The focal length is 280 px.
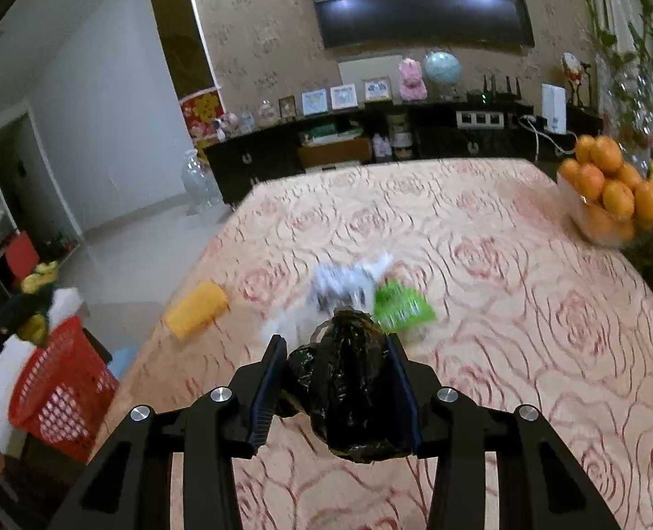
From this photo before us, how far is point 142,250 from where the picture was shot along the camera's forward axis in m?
1.62

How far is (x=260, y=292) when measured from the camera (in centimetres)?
32.9

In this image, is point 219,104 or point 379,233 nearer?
point 379,233

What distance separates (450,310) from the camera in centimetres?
24.5

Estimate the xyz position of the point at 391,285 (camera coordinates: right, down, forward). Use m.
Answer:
(0.062, 0.020, 0.263)

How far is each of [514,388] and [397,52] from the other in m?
1.72

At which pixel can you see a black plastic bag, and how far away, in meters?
(344,393), 0.092 meters

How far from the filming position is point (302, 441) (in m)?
0.18

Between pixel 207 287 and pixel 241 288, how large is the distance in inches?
1.73

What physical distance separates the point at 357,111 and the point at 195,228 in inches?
46.10

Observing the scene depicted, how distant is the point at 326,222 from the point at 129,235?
2.31 m

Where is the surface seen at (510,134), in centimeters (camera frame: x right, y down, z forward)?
(84.2, -61.6, 98.9)

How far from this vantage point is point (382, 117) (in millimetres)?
1299

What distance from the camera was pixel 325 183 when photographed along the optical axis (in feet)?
1.84

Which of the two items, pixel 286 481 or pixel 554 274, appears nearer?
pixel 286 481

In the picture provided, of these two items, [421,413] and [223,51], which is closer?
[421,413]

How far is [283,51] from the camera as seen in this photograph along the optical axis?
133.3 cm

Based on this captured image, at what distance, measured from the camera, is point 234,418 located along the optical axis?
0.223 ft

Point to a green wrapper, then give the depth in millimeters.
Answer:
(401, 309), 230 millimeters
